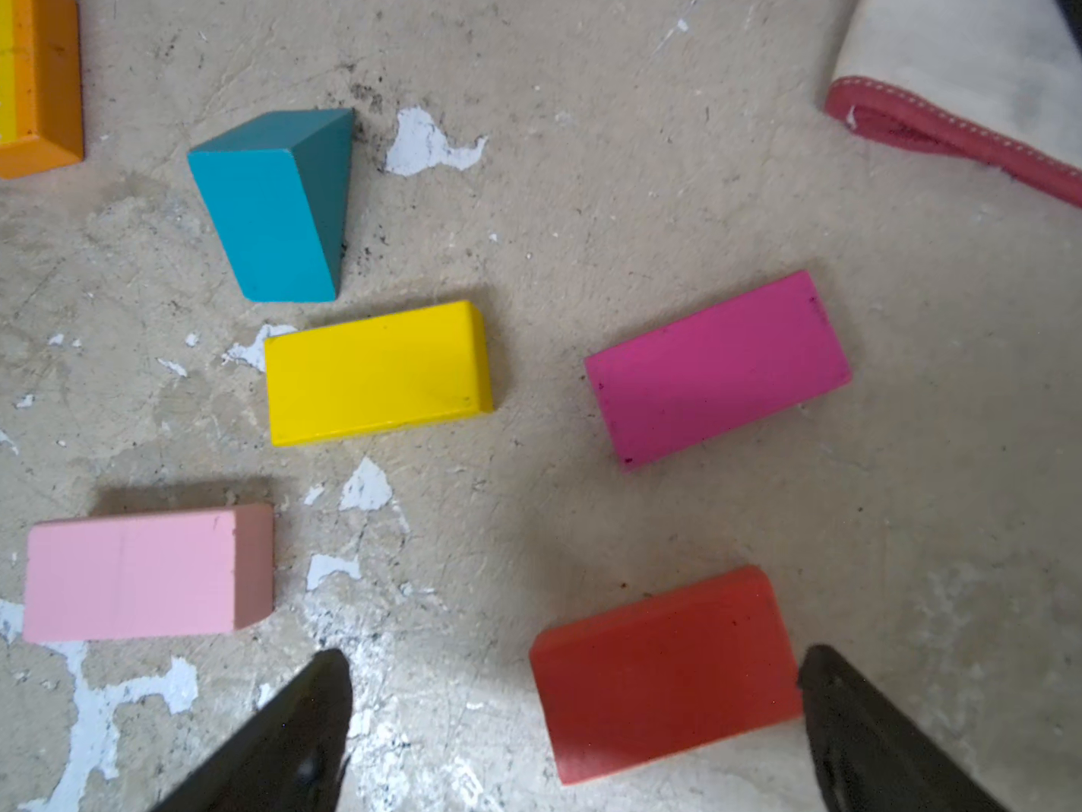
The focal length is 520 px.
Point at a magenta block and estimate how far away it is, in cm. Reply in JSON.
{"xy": [716, 368], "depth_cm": 12.8}
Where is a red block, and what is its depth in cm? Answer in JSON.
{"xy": [665, 672], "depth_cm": 12.1}
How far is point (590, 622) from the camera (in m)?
0.130
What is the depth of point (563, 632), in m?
0.130
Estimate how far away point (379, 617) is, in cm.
14.3
